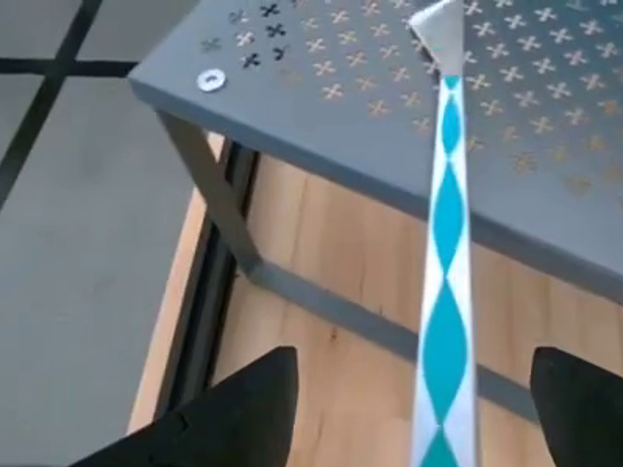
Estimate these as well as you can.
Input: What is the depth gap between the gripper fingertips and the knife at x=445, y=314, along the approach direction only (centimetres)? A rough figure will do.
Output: Around 1 cm forward.
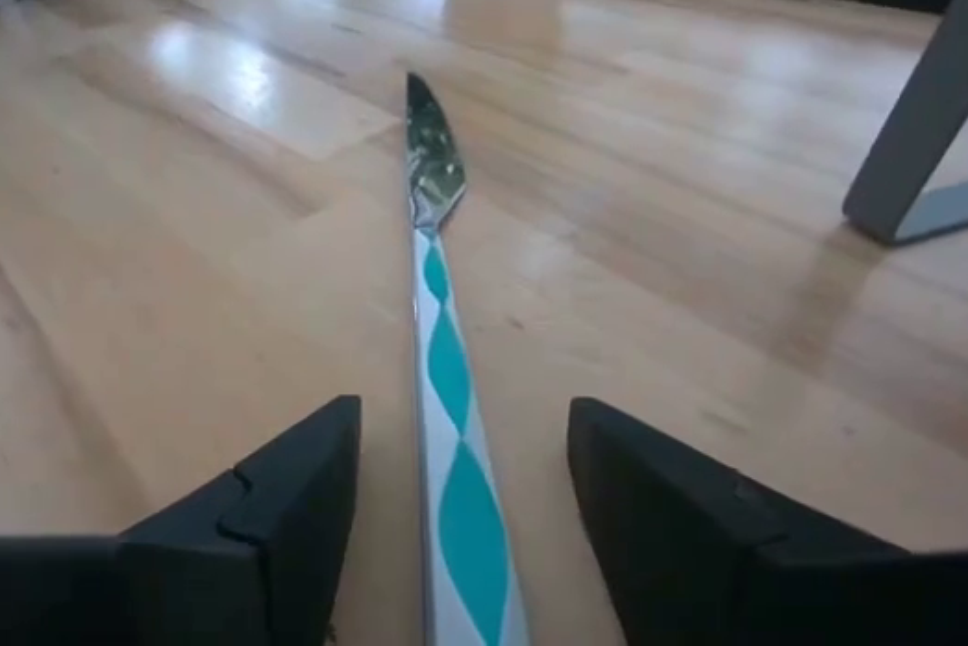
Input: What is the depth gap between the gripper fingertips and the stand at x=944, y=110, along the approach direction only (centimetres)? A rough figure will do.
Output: Around 4 cm forward.
